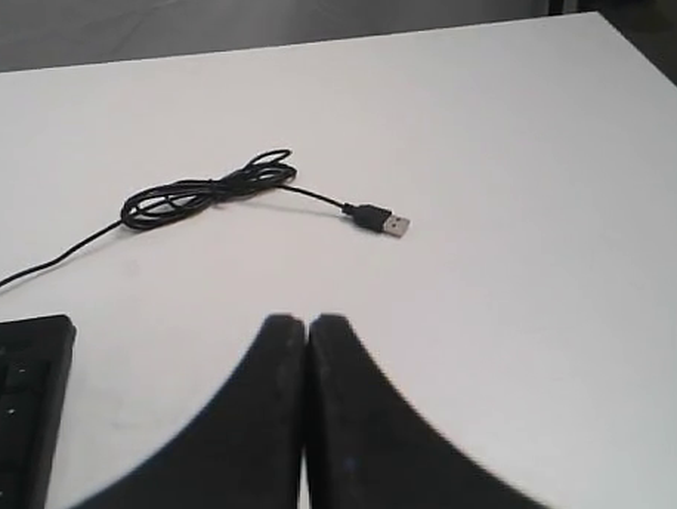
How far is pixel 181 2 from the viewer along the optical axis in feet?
3.450

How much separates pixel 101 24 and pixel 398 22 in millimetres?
457

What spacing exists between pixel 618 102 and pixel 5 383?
0.444 metres

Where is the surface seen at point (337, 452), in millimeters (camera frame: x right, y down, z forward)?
(0, 20, 77)

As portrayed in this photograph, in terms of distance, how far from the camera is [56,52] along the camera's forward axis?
3.490 ft

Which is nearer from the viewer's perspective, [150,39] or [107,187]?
[107,187]

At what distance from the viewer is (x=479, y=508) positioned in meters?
0.065

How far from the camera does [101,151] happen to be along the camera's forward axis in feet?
1.727

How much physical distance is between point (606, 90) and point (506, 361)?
0.290 m

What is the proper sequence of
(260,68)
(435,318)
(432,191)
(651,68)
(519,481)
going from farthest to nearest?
(260,68) > (651,68) > (432,191) > (435,318) > (519,481)

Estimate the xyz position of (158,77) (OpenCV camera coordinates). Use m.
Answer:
(-0.157, -0.154, 0.620)

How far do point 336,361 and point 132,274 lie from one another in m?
0.340

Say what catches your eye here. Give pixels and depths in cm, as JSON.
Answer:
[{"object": "USB plug", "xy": [385, 224], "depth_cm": 43.4}]

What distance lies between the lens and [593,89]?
21.91 inches

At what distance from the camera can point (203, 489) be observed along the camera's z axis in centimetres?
6.7

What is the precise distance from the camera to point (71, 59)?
107.5cm

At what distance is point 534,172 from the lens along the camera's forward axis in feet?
1.555

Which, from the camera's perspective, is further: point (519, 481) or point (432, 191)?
point (432, 191)
